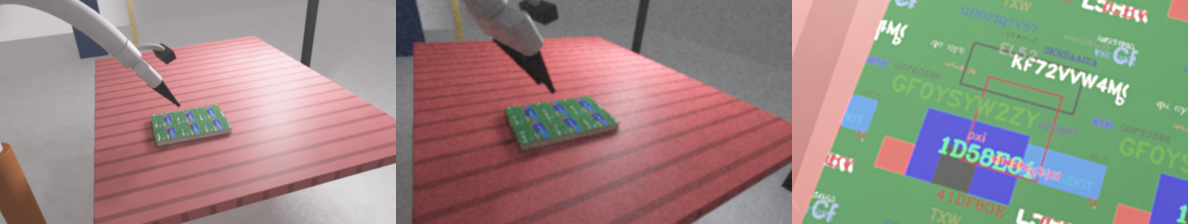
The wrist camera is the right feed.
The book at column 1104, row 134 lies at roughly 8.1 inches from the camera.
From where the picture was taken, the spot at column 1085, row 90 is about 8.2 inches away.
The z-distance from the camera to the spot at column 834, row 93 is 9.1 inches.
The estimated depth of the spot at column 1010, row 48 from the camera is 8.5 inches.
